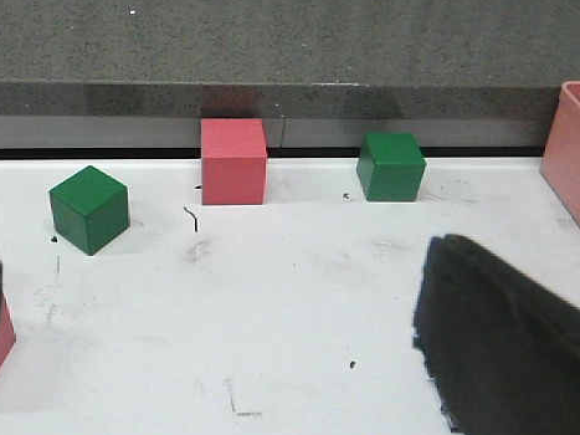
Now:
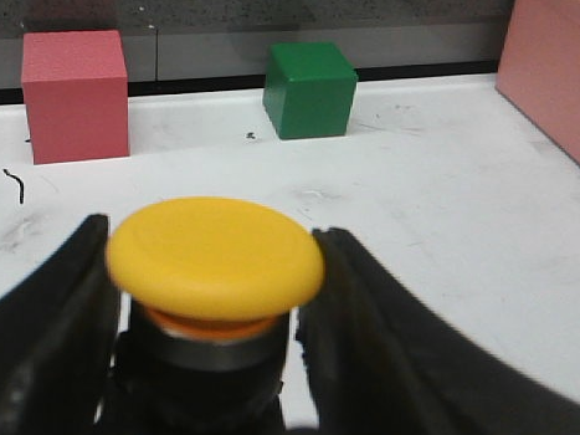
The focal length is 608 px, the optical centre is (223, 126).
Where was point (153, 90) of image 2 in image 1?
[278, 154]
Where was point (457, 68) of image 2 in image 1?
[512, 152]
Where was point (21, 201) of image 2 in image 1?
[196, 230]
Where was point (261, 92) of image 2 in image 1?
[356, 161]
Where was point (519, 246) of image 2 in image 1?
hidden
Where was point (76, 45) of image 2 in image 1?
[234, 130]
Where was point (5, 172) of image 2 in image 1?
[184, 208]
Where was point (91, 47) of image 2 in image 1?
[243, 132]
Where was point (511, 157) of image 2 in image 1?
[538, 229]
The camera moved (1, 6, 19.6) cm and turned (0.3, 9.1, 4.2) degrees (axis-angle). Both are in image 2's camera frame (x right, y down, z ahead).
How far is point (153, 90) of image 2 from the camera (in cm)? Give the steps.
Same point in image 1: (278, 154)
Lens distortion: small
With the camera's turn undone = (278, 154) rotated by (-0.3, -9.1, -4.2) degrees = (183, 157)
Disparity in y = 157 - 90 = 67 px
Pixels from centre = 157 - 126 = 31 px
Depth = (focal length * move down - pixels from centre * move ahead) / disparity = (608 * 6 - 31 * 19.6) / 67 = (3648 - 607.6) / 67 = 3040.4 / 67 = 45.4 cm
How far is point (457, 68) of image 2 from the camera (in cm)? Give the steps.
Same point in image 1: (512, 152)
Lens distortion: small
With the camera's turn undone = (512, 152) rotated by (-0.3, -9.1, -4.2) degrees = (402, 137)
Disparity in y = 137 - 68 = 69 px
Pixels from centre = 137 - 126 = 11 px
Depth = (focal length * move down - pixels from centre * move ahead) / disparity = (608 * 6 - 11 * 19.6) / 69 = (3648 - 215.6) / 69 = 3432.4 / 69 = 49.7 cm
